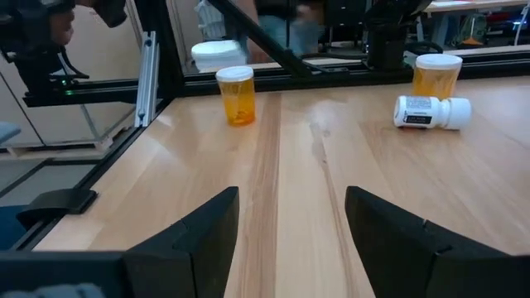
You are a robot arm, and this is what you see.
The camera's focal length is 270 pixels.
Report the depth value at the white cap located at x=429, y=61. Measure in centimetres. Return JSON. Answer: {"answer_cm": 29.7}
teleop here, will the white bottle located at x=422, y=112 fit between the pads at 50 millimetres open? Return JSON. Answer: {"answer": true}
